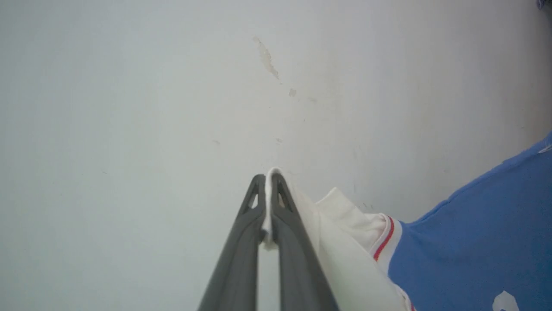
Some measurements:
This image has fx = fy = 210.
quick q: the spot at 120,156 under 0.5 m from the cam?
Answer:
Yes.
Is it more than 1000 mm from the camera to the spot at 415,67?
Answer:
No.
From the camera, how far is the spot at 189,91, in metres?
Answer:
Around 0.414 m.
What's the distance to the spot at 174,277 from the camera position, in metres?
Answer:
Around 0.410 m.
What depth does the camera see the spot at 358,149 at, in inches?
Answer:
Around 18.8 in.
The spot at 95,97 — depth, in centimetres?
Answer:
Around 38.2 cm.
